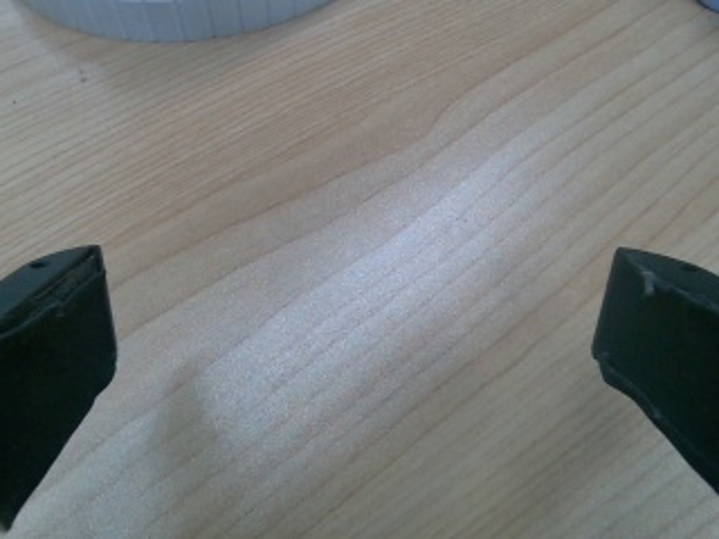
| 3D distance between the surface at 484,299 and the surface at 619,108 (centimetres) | 8.5 |
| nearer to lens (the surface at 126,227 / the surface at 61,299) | surface at 61,299 |
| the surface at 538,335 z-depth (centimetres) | 12.5 |
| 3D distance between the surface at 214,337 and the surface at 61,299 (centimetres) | 5.1 |
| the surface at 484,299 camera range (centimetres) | 12.9 |
